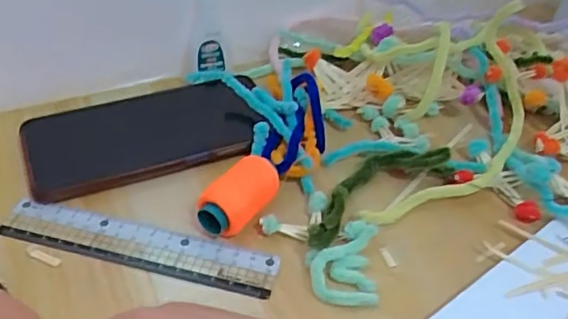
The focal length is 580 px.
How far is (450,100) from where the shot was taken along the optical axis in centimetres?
43.4

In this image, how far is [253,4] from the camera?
1.433 ft

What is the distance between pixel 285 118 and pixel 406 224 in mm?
107

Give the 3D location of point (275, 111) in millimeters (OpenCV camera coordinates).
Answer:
(-6, -32, 389)

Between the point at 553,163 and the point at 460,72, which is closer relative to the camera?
the point at 553,163

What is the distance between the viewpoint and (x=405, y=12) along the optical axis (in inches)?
18.82

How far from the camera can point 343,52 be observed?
1.455ft

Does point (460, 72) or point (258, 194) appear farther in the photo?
point (460, 72)

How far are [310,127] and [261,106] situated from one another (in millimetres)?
36

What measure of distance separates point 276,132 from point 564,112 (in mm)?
206

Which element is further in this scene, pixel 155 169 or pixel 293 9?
pixel 293 9

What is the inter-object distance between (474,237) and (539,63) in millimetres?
178

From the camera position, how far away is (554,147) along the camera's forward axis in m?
0.391

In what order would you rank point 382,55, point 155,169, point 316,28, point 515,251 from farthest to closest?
point 316,28
point 382,55
point 155,169
point 515,251

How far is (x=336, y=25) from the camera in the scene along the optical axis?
0.488m

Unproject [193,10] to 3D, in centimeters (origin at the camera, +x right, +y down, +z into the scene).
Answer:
(-6.8, -11.2, 43.5)

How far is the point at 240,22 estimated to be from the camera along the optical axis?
46.7 centimetres

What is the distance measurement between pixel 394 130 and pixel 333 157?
0.173ft

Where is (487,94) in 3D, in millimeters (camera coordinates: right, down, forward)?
(146, -46, 418)

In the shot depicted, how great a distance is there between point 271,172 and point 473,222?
0.410ft

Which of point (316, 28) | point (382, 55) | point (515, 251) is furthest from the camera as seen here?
point (316, 28)

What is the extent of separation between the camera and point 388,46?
17.46 inches

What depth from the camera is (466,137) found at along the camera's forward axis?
0.412 metres
